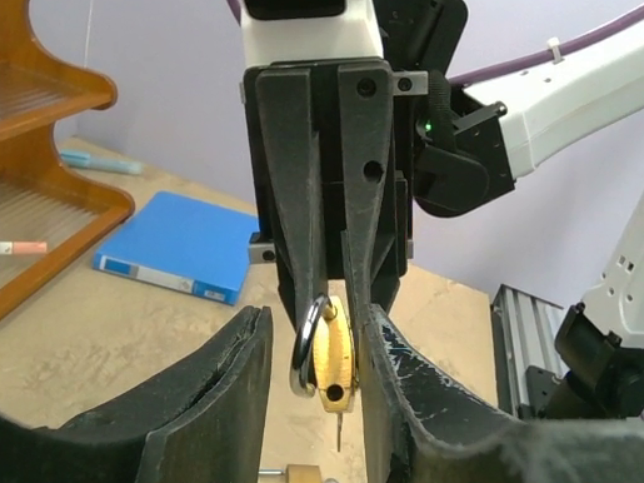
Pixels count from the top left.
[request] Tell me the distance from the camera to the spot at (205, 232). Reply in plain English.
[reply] That's 711 mm.
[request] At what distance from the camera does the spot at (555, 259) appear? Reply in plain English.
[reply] Roughly 793 mm.
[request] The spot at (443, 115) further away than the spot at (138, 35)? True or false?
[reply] false
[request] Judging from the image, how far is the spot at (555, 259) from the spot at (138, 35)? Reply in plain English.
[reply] I get 711 mm.
